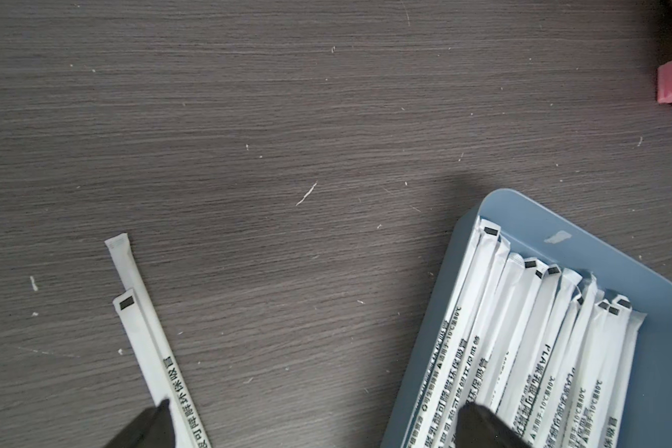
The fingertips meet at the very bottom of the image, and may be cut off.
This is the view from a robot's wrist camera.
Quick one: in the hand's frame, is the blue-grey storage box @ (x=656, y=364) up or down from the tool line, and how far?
0.108 metres down
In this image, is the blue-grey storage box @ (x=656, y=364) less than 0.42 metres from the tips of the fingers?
Yep
